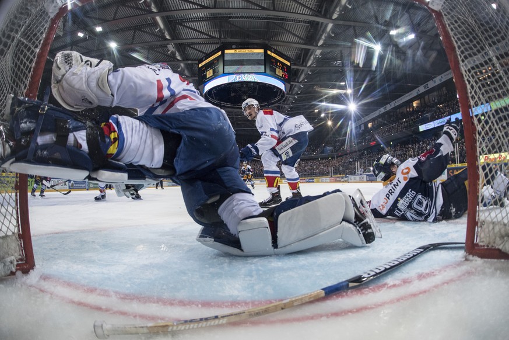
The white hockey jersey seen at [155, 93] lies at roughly 1.57 m from the camera.
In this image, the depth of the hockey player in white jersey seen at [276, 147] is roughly 4.76 m.
